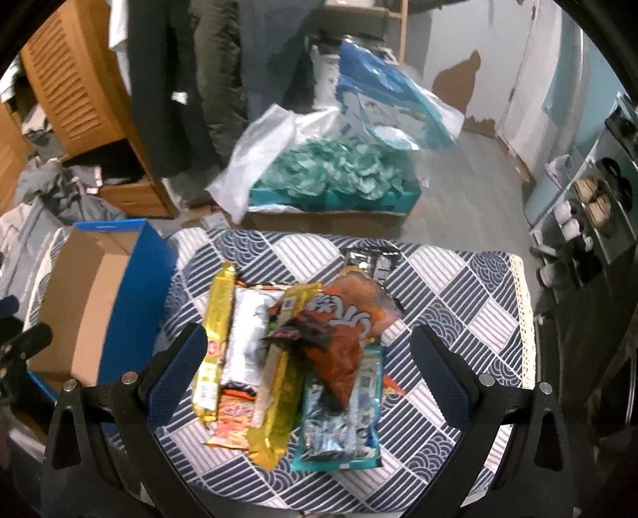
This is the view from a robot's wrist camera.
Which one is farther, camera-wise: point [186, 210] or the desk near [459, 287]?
point [186, 210]

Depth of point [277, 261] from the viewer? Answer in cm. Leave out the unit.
36.9

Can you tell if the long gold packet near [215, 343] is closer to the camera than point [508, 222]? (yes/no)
Yes

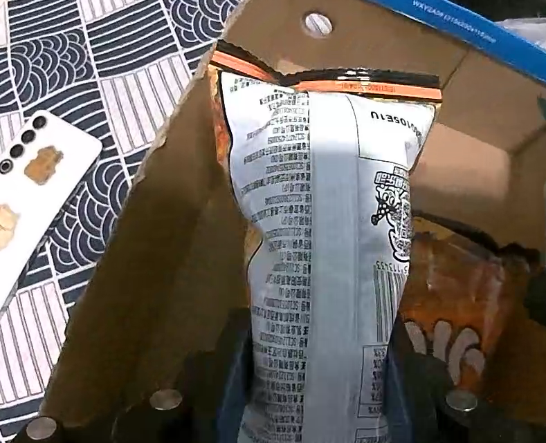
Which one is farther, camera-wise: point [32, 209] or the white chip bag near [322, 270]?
point [32, 209]

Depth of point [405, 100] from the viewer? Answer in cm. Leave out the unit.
13.2

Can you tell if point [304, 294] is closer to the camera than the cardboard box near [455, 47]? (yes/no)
Yes

